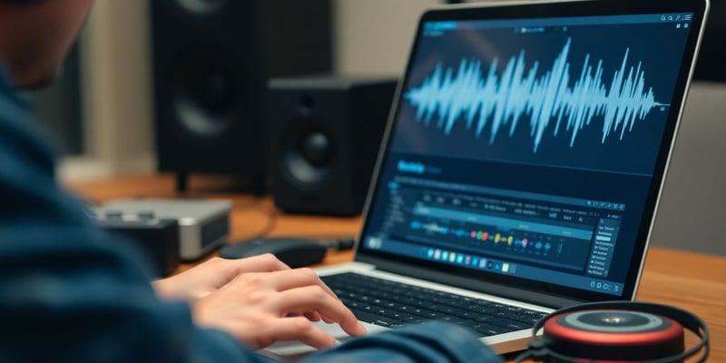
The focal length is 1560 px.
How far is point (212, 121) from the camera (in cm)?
246.4
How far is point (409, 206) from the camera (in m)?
1.801
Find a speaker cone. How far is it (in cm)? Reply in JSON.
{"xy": [206, 91], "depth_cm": 247.4}
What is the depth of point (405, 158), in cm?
183.1
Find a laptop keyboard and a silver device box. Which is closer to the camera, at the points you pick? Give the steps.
Laptop keyboard: at (425, 306), depth ≈ 160.9 cm
Silver device box: at (186, 213), depth ≈ 196.4 cm
Compare the depths: 160.9 < 196.4
Closer to the camera: laptop keyboard
